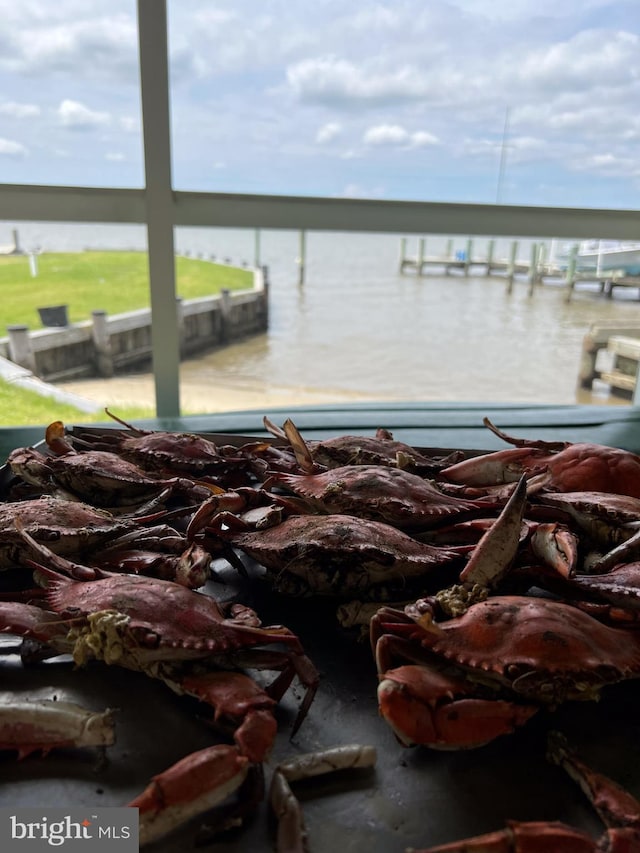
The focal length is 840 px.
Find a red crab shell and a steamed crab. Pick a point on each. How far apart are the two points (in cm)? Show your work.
Red crab shell: pixel (159, 615), depth ≈ 45.0 cm
Steamed crab: pixel (337, 554), depth ≈ 47.6 cm
Difference in the image plane ≈ 10.1 cm
Depth difference = 47.6 - 45.0 = 2.6 cm
Straight-line distance = √(difference in the image plane² + depth difference²) = √(10.1² + 2.6²) = 10.4 cm
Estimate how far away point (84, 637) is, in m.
0.449
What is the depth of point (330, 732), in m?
0.446
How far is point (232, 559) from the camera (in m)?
0.506
